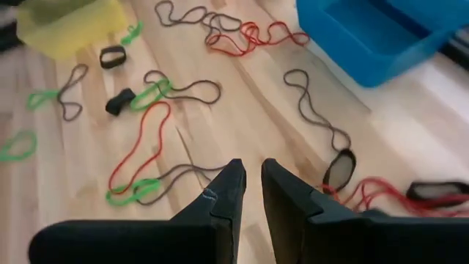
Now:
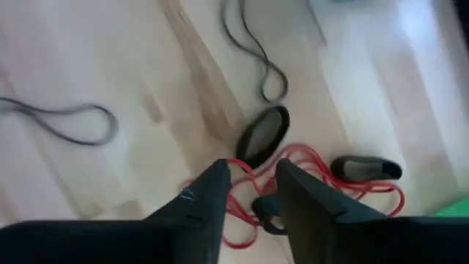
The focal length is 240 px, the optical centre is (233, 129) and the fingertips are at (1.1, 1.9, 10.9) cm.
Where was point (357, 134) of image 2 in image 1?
[421, 166]
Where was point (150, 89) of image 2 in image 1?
[262, 151]
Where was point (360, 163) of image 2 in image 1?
[431, 185]
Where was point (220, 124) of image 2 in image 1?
[308, 168]
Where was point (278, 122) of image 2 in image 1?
[349, 163]
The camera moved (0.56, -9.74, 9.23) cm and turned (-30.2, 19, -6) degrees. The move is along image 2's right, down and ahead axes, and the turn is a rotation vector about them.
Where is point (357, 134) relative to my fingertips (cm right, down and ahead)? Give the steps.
Same point in image 1: (421, 166)
Lens distortion: small
Without the rotation = (421, 166) rotated by (30.2, -19, 6) degrees = (322, 52)
Disparity in y = 52 - 134 = -82 px
Pixels from centre = 52 - 129 = -77 px
Depth = (focal length * move down - pixels from centre * move ahead) / disparity = (240 * (-9.74) - (-77) * 9.23) / (-82) = (-2337.6 - (-710.71)) / (-82) = -1626.89 / (-82) = 19.8 cm
Right of the camera = (x - centre x) * depth / focal length = (357 - 233) * 19.8 / 240 = 10.2 cm
Down from the camera = (y - centre y) * depth / focal length = (134 - 129) * 19.8 / 240 = 0.4 cm
Offset = (right, down, depth) - fingertips = (10.2, 0.4, 19.8) - (1.1, 1.9, 10.9) = (9.1, -1.5, 8.9) cm
Between the fingers? no
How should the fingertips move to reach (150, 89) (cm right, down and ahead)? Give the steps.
Same point in image 1: (262, 151)
Lens distortion: small
Without the rotation = (262, 151) rotated by (30.2, -19, 6) degrees = (183, 14)
Disparity in y = 14 - 89 = -75 px
Pixels from centre = 14 - 129 = -115 px
Depth = (focal length * move down - pixels from centre * move ahead) / disparity = (240 * (-9.74) - (-115) * 9.23) / (-75) = (-2337.6 - (-1061.45)) / (-75) = -1276.15 / (-75) = 17.0 cm
Right of the camera = (x - centre x) * depth / focal length = (150 - 233) * 17.0 / 240 = -5.9 cm
Down from the camera = (y - centre y) * depth / focal length = (89 - 129) * 17.0 / 240 = -2.8 cm
Offset = (right, down, depth) - fingertips = (-5.9, -2.8, 17.0) - (1.1, 1.9, 10.9) = (-7.0, -4.7, 6.1) cm
Between the fingers? no
